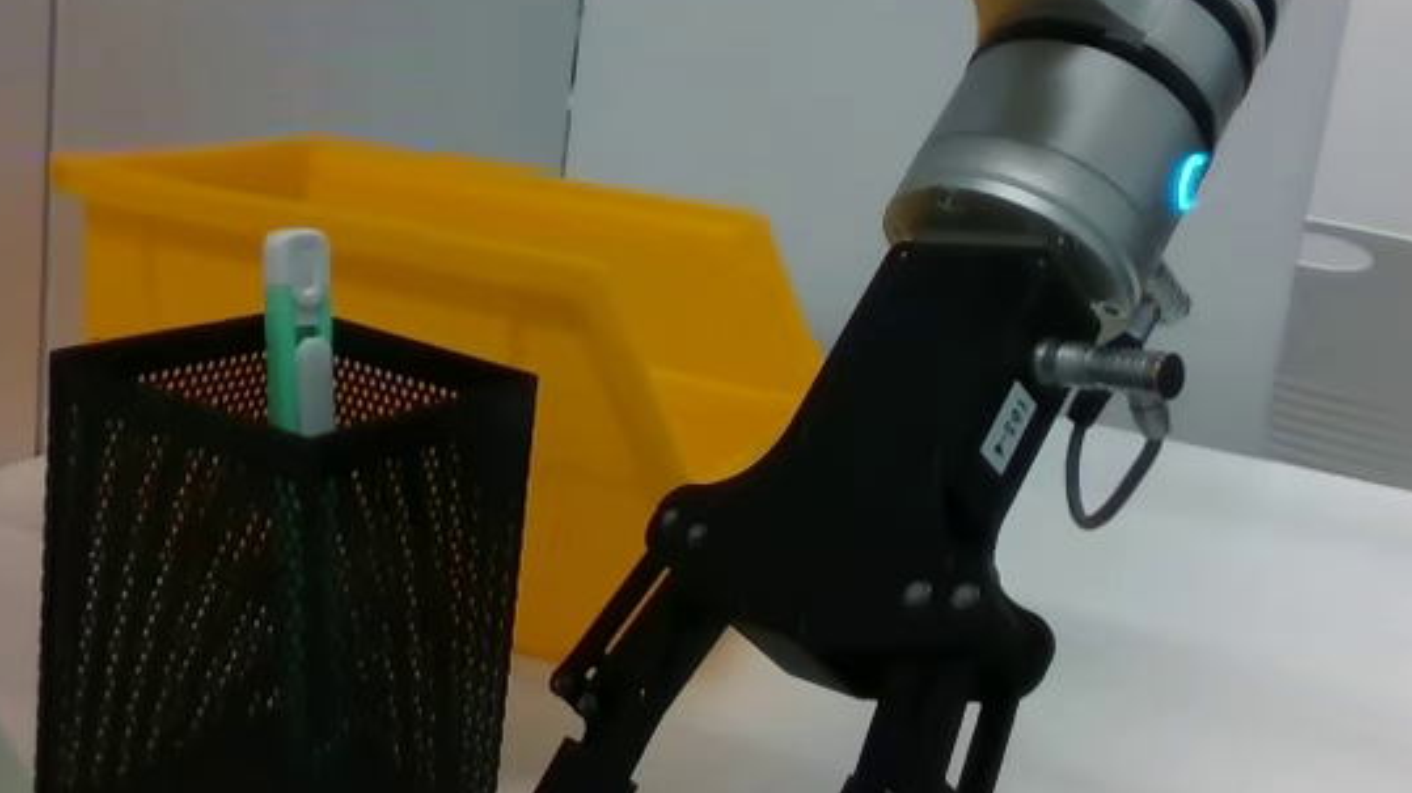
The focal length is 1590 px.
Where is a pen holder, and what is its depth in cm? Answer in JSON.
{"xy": [278, 611], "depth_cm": 29.7}
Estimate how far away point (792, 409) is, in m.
0.536
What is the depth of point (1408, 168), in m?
1.911
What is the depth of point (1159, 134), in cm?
32.0
